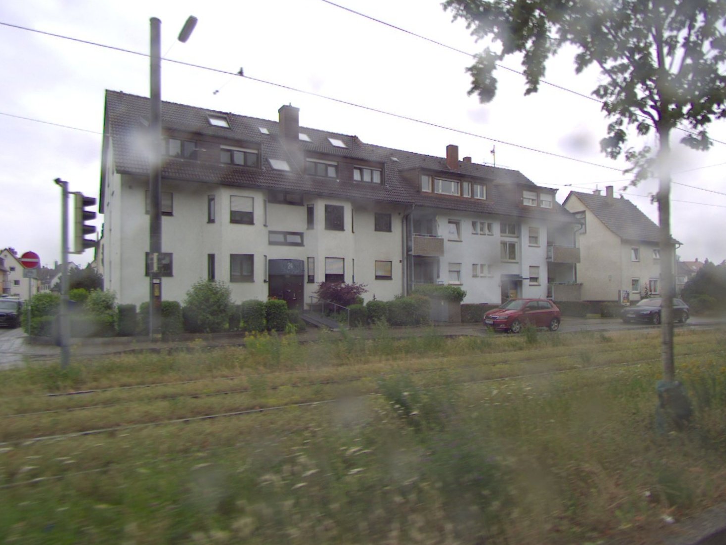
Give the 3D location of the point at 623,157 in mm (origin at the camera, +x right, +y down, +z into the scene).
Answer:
(2438, -1030, 4658)

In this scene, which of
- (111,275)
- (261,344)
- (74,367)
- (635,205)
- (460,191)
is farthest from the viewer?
(635,205)

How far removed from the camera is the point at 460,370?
8961 millimetres

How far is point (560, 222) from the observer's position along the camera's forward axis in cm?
3935

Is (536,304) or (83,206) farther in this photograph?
(536,304)

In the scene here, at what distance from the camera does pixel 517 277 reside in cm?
3563

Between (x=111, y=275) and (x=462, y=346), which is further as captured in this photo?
(x=111, y=275)

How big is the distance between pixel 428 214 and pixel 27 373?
86.3 ft

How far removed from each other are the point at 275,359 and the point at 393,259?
19.8 metres

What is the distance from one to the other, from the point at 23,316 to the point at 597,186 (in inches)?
1900

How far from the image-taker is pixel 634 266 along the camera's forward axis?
43.2 metres

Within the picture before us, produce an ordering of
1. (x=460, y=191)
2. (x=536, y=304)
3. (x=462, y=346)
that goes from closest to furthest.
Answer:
(x=462, y=346)
(x=536, y=304)
(x=460, y=191)

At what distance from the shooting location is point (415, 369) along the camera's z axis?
900cm

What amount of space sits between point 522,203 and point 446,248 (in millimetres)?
7993

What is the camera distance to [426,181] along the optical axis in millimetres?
32220

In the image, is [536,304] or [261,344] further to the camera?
[536,304]

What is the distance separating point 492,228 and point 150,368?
2856 centimetres

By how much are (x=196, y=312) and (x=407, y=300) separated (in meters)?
9.89

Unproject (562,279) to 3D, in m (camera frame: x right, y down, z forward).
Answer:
(14.95, 0.53, 37.04)

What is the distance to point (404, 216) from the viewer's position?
30.2 meters

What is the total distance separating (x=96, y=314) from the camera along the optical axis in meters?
17.2

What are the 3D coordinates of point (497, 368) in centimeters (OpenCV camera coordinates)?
(243, 168, 888)

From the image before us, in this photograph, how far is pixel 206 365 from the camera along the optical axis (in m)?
9.63
